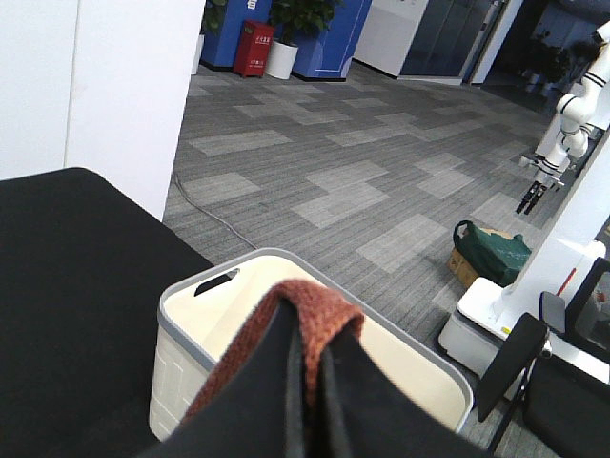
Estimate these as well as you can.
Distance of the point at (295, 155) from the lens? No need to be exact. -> about 375 cm
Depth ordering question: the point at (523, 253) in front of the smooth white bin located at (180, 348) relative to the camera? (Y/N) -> N
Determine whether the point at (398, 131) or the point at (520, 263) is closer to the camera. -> the point at (520, 263)
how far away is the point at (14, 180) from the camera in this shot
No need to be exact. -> about 106 cm
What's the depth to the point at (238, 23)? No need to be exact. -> about 512 cm
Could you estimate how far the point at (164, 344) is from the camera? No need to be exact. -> about 57 cm
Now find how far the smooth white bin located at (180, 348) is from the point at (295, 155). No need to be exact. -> about 326 cm
